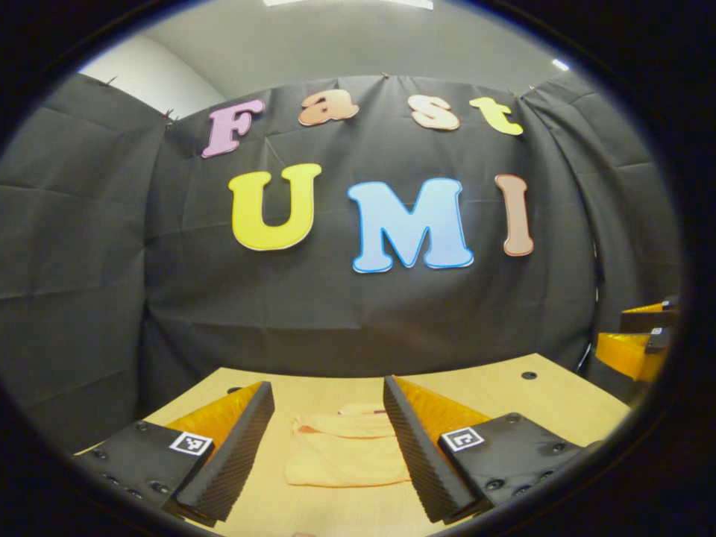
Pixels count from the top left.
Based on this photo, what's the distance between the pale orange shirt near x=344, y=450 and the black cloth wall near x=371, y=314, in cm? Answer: Looks like 43.5 cm.
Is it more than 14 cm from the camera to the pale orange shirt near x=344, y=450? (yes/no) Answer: Yes
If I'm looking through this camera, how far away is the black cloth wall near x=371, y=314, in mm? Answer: Estimated at 688 mm.
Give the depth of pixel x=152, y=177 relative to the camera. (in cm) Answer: I'd say 69.3 cm.
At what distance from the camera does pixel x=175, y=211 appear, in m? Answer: About 0.703 m.
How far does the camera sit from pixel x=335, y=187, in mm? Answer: 683 mm or so.
